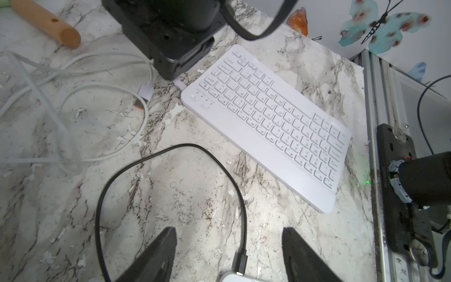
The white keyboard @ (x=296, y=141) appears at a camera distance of 23.6 cm.
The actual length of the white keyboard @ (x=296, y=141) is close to 24.9 cm.
